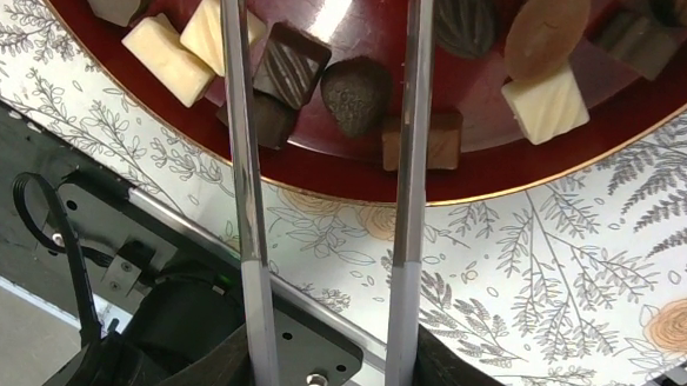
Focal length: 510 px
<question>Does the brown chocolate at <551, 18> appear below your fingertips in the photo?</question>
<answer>No.</answer>
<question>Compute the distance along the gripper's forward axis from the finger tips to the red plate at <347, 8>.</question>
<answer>12.8 centimetres.</answer>
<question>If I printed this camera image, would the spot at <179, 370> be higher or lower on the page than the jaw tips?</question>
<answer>Lower.</answer>
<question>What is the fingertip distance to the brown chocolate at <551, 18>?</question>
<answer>13.5 centimetres.</answer>
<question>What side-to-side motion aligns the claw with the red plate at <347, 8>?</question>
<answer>Right 0.5 centimetres.</answer>
